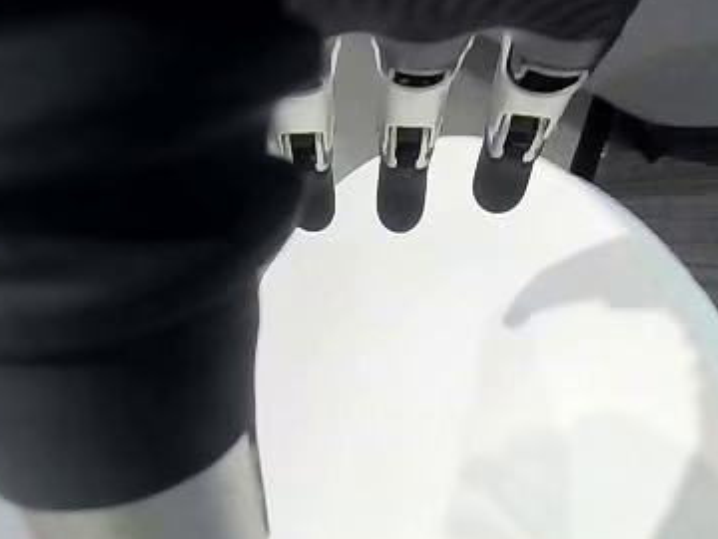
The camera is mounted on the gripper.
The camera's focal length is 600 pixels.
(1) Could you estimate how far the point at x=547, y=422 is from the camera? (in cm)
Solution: Depth: 19.8 cm.
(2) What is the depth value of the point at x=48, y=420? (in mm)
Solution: Around 51 mm.
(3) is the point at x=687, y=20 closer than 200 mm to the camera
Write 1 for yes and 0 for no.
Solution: 0
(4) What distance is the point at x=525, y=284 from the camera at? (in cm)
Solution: I'd estimate 22.5 cm.
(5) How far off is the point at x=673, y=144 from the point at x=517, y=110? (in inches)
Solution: Around 35.0 in.
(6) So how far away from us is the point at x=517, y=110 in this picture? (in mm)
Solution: The point at x=517, y=110 sits about 132 mm away.
